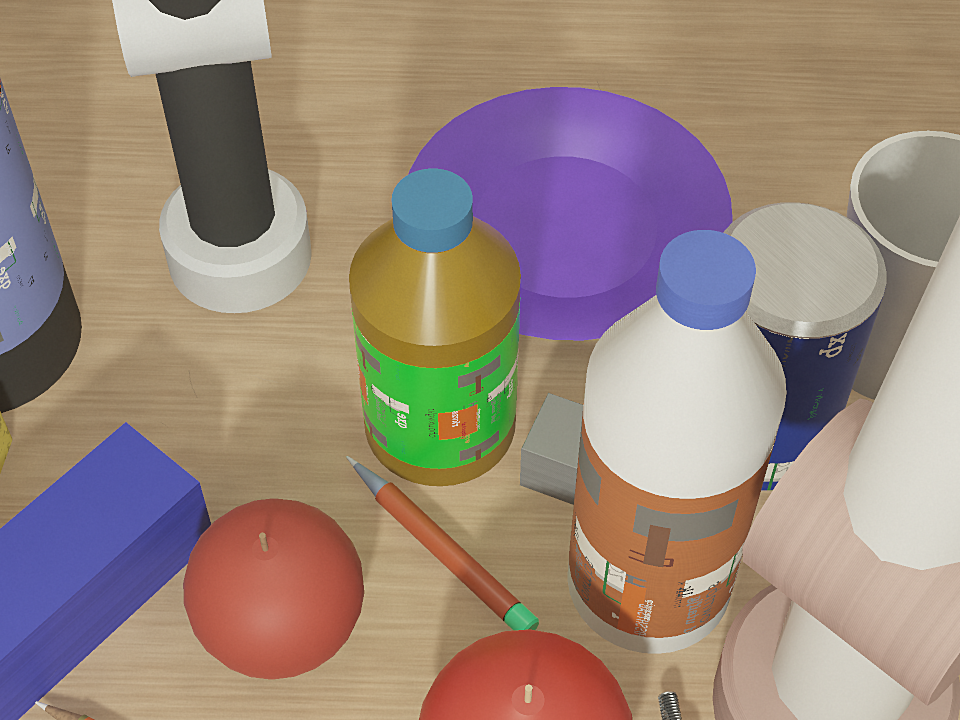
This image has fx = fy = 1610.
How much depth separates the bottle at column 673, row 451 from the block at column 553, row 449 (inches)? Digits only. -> 5.6
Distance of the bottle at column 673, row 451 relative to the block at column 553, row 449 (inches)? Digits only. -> 5.7
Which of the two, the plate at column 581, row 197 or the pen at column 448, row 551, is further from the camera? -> plate
